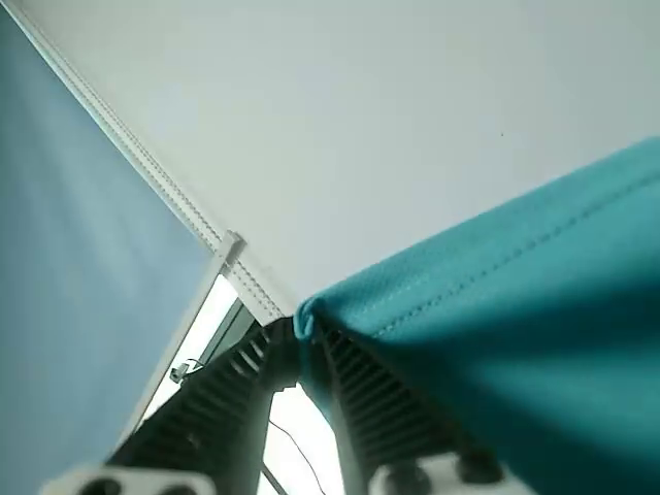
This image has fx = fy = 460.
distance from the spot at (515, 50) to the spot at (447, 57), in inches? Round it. 2 inches.
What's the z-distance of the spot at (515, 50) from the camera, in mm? 373 millimetres.
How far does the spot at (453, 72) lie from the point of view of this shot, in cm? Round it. 39 centimetres.
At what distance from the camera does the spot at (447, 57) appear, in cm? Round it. 40 centimetres.
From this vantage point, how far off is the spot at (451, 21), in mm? 401 millimetres.
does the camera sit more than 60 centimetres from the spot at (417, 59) Nope.
